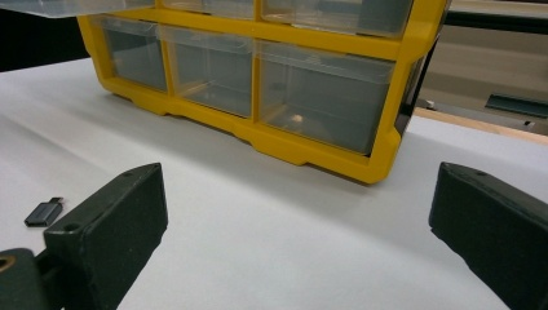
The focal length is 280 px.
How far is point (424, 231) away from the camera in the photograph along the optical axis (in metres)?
0.203

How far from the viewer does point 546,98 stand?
109.5 cm

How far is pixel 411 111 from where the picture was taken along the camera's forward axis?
0.259 m

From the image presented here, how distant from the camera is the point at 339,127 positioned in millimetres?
243

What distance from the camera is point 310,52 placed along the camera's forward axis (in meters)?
0.217

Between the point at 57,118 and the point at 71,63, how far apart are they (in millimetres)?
259

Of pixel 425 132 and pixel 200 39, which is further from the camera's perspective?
pixel 425 132

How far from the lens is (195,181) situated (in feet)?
0.785

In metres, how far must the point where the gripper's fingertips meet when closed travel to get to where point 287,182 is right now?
0.133

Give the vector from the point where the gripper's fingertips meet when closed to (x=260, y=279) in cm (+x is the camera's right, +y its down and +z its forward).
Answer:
(-1.6, 6.7, 5.2)

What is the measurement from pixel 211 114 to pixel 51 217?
167 millimetres

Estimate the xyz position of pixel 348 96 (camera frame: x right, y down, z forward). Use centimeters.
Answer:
(6.0, -4.7, 22.6)

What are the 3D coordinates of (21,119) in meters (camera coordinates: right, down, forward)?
(-0.289, -0.040, 0.320)

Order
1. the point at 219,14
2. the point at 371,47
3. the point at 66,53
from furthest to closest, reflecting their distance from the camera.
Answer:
the point at 66,53 → the point at 219,14 → the point at 371,47

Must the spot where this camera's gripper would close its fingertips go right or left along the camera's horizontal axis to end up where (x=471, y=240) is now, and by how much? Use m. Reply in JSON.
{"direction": "right", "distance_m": 0.047}

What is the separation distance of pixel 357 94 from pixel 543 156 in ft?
0.808

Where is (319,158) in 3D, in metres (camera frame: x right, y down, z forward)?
(0.041, 0.003, 0.249)

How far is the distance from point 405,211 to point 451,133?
0.593ft

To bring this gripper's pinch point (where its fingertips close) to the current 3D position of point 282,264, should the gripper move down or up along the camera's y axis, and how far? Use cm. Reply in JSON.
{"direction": "down", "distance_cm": 6.1}

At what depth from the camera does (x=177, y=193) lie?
22.5 centimetres

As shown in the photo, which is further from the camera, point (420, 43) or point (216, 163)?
point (216, 163)

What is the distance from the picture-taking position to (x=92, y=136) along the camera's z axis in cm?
29.5

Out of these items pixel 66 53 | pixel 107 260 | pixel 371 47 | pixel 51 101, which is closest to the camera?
pixel 107 260

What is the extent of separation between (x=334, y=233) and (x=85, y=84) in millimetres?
431

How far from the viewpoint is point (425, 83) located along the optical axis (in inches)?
50.81

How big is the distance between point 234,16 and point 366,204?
197mm
